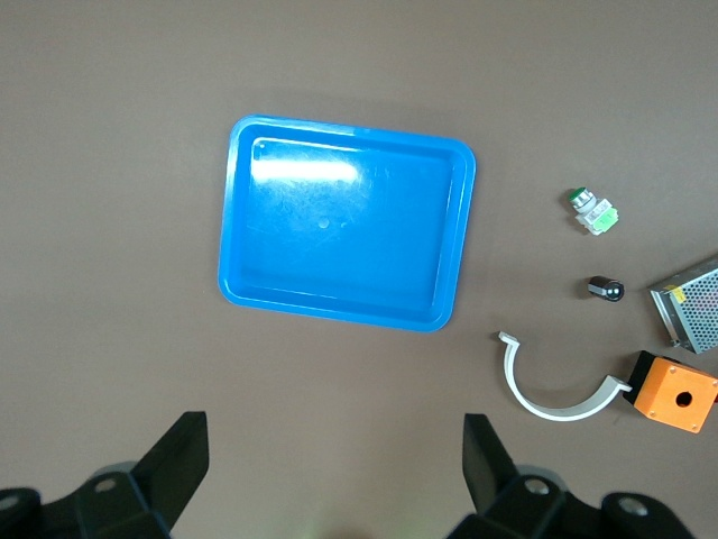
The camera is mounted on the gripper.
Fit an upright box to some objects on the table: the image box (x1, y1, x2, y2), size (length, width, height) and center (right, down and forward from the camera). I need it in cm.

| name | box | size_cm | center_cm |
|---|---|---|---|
| black cylindrical part | [588, 276, 624, 302] | [2.7, 2.5, 5.3] | [33.0, 2.5, 58.5] |
| green and white connector | [569, 188, 618, 236] | [6.6, 4.2, 2.9] | [31.1, -8.1, 58.3] |
| blue plastic tray | [219, 116, 477, 331] | [33.4, 26.1, 2.7] | [-2.2, -6.2, 60.9] |

